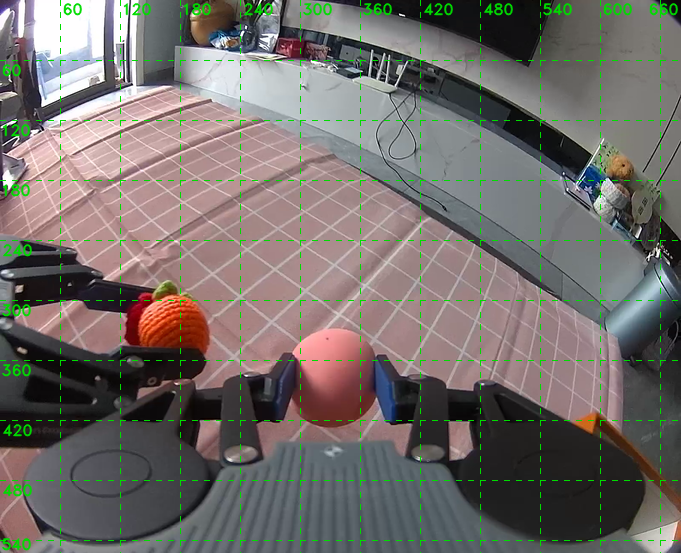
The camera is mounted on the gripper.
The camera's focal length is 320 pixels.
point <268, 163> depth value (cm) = 41.4
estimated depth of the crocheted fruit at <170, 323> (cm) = 14.0
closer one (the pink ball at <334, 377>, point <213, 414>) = point <213, 414>
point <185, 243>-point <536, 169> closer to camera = point <185, 243>
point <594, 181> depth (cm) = 100.1
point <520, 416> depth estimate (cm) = 7.5
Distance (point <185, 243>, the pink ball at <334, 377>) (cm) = 23.6
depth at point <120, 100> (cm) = 54.0
